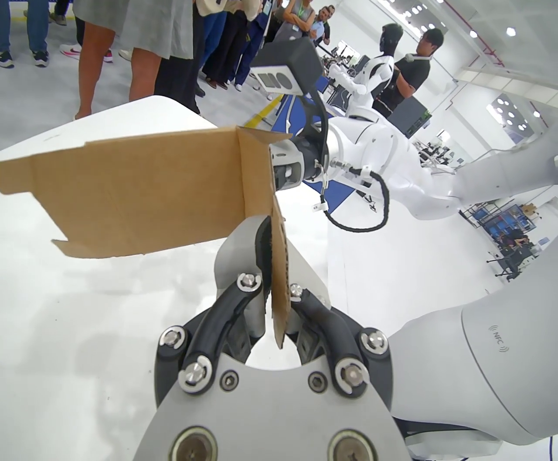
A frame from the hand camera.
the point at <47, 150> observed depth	30.7 cm
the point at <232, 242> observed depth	10.8 cm
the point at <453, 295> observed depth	276.2 cm
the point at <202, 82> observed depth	259.2 cm
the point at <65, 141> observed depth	33.3 cm
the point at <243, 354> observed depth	9.0 cm
